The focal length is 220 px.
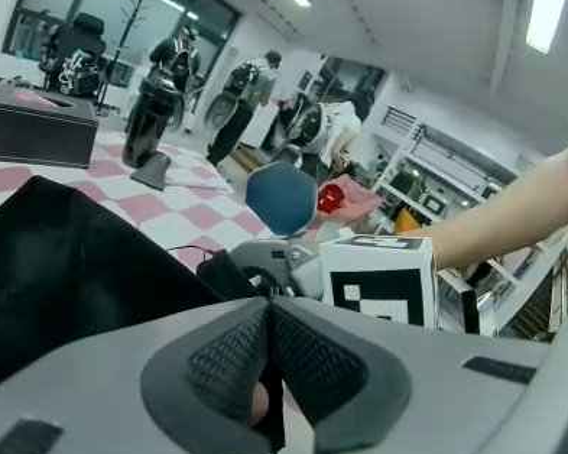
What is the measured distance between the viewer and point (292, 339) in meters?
0.097

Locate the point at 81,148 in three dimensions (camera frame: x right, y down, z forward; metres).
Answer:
(-0.348, -0.122, 0.271)

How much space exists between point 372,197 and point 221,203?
2.261 m

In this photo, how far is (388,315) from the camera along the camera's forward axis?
0.368 feet

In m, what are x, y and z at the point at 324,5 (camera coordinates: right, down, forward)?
(0.633, -3.012, 2.074)

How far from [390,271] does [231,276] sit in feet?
0.423

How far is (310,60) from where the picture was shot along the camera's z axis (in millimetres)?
3872

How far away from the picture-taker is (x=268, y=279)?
182 millimetres

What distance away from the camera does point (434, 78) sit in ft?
8.200

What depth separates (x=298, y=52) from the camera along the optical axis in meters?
3.690

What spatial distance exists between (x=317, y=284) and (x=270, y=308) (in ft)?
0.125

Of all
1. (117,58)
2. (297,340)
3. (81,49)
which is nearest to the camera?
(297,340)

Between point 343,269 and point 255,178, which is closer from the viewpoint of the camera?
point 343,269

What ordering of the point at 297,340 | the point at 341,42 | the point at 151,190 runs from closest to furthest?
1. the point at 297,340
2. the point at 151,190
3. the point at 341,42

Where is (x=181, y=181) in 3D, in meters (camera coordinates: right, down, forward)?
(-0.242, -0.103, 0.474)

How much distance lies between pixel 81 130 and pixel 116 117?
3.442 meters

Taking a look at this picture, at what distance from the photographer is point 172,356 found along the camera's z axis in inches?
2.32

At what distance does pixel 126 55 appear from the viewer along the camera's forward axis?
2189mm

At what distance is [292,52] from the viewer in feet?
11.945

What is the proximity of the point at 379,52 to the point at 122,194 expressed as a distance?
3987 mm

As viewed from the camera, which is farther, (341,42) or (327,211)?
(341,42)

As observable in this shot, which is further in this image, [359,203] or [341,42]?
[341,42]

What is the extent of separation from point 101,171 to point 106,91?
3.504m
